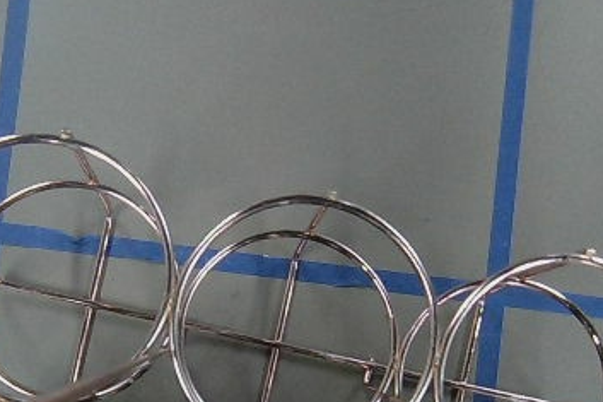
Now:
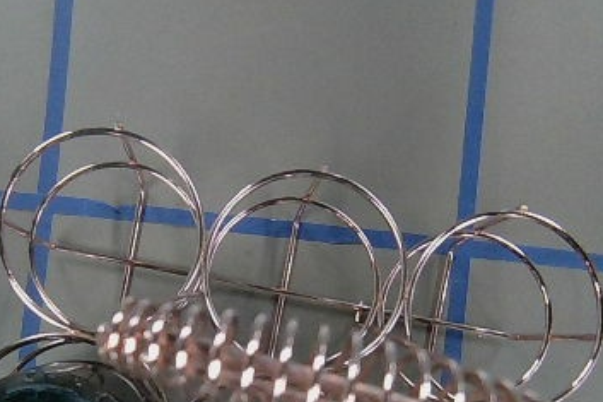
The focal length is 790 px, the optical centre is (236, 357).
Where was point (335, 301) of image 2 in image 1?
[341, 358]
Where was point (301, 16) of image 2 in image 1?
[304, 13]
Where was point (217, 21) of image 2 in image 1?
[204, 17]
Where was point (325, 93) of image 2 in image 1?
[332, 105]
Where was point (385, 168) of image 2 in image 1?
[403, 197]
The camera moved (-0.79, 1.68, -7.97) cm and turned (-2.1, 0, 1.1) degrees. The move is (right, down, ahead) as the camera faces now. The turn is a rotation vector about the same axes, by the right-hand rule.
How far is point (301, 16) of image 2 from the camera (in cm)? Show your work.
In image 1: (304, 13)
Lens distortion: small
Without the rotation = (304, 13) rotated by (2.1, 0, -1.1) degrees = (298, -23)
Shift in y = -23 - 16 = -39 px
Pixels from centre = -23 - 357 = -380 px
Depth = (focal length * move down - pixels from centre * move ahead) / shift = (790 * 1.68 - (-380) * (-7.97)) / (-39) = (1327.2 - 3028.6) / (-39) = -1701.4 / (-39) = 43.6 cm
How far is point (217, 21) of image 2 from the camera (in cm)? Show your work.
In image 1: (204, 17)
Lens distortion: small
Without the rotation = (204, 17) rotated by (2.1, 0, -1.1) degrees = (197, -17)
Shift in y = -17 - 21 = -38 px
Pixels from centre = -17 - 357 = -374 px
Depth = (focal length * move down - pixels from centre * move ahead) / shift = (790 * 1.68 - (-374) * (-7.97)) / (-38) = (1327.2 - 2980.78) / (-38) = -1653.58 / (-38) = 43.5 cm
